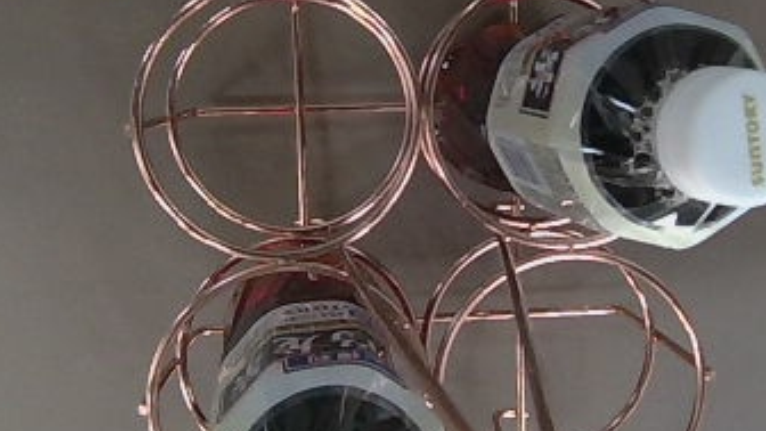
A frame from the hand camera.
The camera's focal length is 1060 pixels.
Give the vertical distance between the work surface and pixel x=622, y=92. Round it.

It's 18 cm up.

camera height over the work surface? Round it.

It's 44 cm up.

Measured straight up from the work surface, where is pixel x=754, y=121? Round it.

Its height is 21 cm.

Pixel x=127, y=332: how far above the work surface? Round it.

Its height is 0 cm.

